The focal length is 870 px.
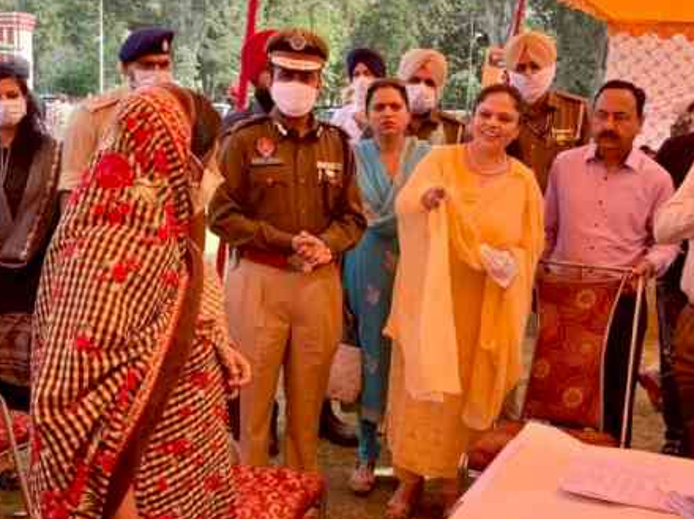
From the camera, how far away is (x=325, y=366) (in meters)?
3.53

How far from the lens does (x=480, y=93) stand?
11.4 feet

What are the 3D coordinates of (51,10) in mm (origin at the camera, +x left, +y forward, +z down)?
(6039, 18176, -5104)

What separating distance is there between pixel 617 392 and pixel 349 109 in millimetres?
2609

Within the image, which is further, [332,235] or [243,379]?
[332,235]

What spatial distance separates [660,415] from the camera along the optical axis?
498cm

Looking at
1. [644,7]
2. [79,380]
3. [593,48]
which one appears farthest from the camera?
[593,48]

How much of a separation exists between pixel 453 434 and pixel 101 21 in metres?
15.7

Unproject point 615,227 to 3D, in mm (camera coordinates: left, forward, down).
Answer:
(-1148, 3674, -135)

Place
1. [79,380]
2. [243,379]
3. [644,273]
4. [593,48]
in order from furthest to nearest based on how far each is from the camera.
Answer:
[593,48] > [644,273] > [243,379] > [79,380]

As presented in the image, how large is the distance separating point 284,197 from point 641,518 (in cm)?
209

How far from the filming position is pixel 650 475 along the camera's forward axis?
74.0 inches

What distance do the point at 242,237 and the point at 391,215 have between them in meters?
0.81

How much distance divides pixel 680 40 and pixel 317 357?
704cm

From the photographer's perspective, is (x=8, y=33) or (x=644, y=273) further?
(x=8, y=33)

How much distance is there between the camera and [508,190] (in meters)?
3.41

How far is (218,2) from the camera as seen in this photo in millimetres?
16303

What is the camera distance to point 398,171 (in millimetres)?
3984

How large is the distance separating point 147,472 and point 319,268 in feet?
6.28

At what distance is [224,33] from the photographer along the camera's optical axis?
16058 millimetres

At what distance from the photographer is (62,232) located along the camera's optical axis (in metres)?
1.49

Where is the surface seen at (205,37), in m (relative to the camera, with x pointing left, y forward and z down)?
(2.56, 16.05, -4.06)

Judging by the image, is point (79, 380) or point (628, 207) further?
point (628, 207)
